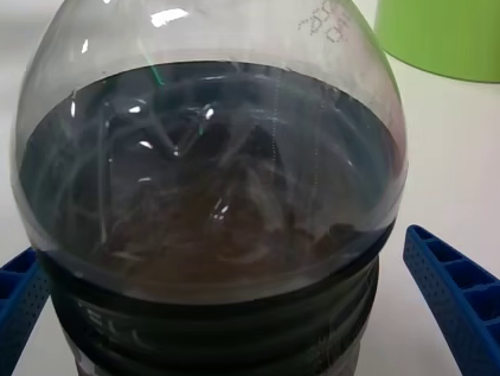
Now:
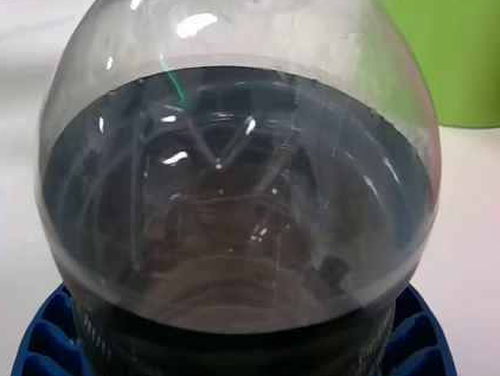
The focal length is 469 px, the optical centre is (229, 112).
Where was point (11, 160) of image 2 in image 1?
[9, 110]
